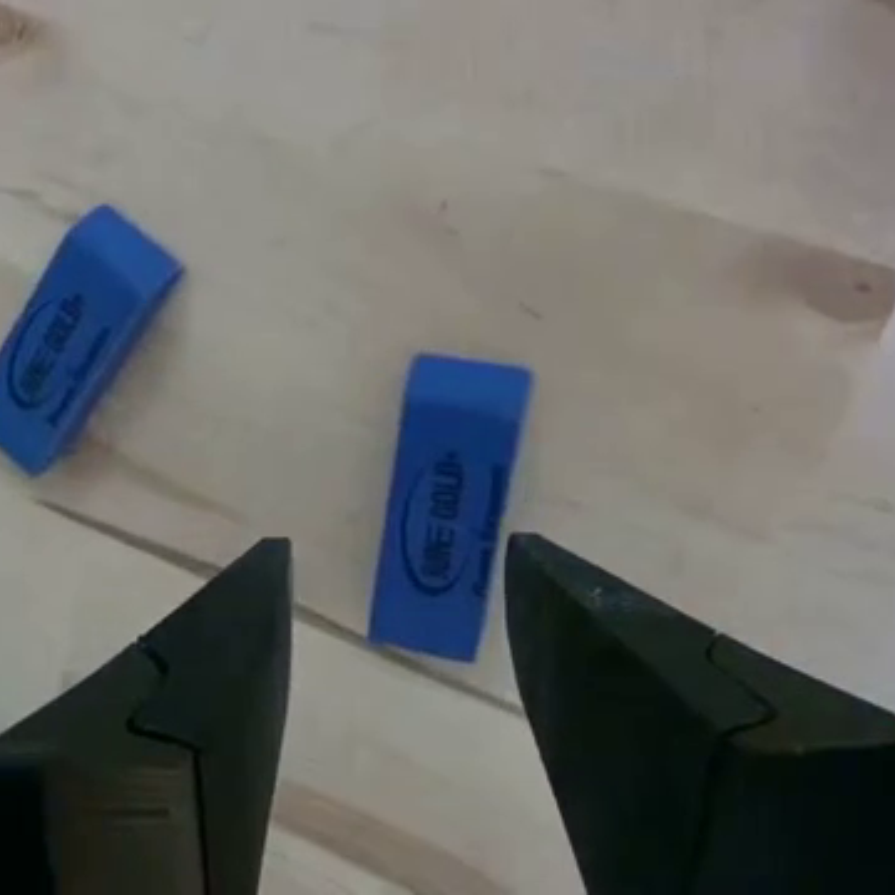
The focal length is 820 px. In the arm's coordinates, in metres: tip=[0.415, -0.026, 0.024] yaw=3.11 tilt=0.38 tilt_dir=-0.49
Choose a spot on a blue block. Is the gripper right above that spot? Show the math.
Blue block: at (466, 406)
Spot straight below the gripper: (450, 528)
Error right in the image ≈ 0.001 m
Error up in the image ≈ 0.019 m
Image right, in the arm's axes = (cos(yaw), sin(yaw)) = (cos(3.11), sin(3.11)) = (-1.000, 0.032)
Image up, in the arm's axes = (-sin(yaw), cos(yaw)) = (-0.032, -1.000)
Move = error right × image right + error up × image up = 0.001 × (-1.000, 0.032) + 0.019 × (-0.032, -1.000) = (-0.002, -0.019) m
Goal = tip + move = (0.415, -0.026) + (-0.002, -0.019) = (0.413, -0.045) m
Length of the move = √((-0.002)² + (-0.019)²) = 0.019 m
Lined up (within 0.02 m)? 0.019 < 0.02, so yes
